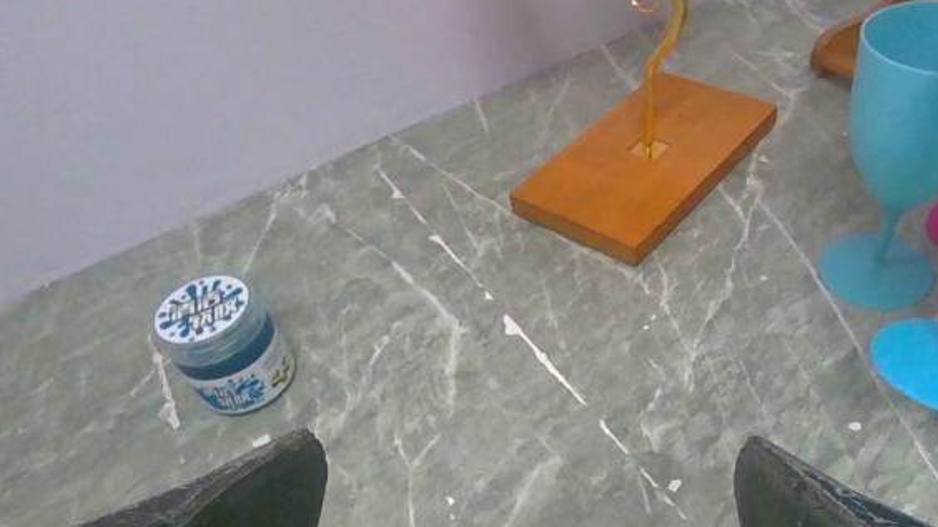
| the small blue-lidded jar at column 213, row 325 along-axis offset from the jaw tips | 21 centimetres |
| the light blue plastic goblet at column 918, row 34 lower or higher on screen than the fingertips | Higher |
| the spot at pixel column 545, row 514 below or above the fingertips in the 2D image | Below |
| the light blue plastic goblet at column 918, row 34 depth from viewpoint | 40 centimetres |
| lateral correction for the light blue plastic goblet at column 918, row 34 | Right |
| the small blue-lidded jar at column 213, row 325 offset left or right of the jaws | 20 centimetres left |
